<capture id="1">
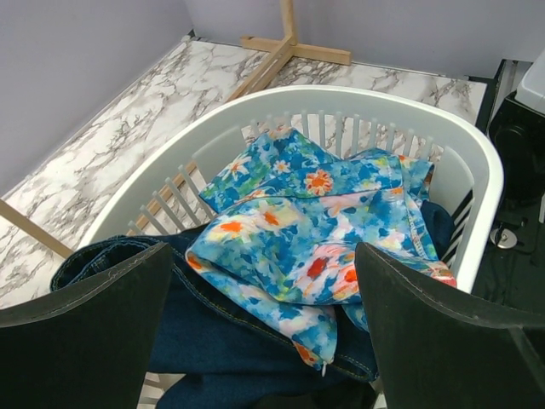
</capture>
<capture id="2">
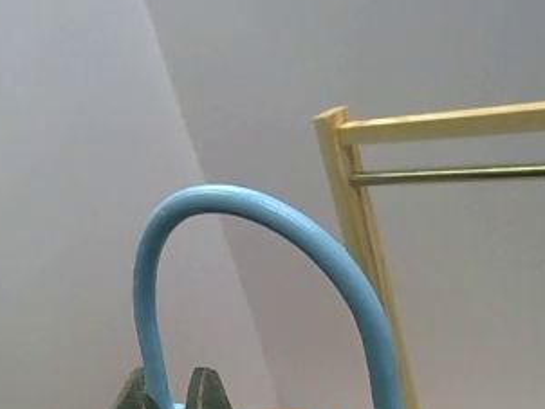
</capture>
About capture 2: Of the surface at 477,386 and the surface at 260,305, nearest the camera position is the surface at 477,386.
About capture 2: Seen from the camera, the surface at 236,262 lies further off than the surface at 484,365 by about 23.2 centimetres.
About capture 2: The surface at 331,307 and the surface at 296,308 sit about 6.8 centimetres from each other.
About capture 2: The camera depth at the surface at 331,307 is 104.0 centimetres.
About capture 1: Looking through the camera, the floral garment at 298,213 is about 31.4 centimetres away.
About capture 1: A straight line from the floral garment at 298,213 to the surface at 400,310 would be 22.0 centimetres long.
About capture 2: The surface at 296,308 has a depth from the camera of 108.6 centimetres.
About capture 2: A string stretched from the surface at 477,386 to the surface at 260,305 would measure 36.6 centimetres.
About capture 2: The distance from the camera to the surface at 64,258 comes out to 92.2 centimetres.
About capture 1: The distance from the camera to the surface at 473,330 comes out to 6.1 centimetres.
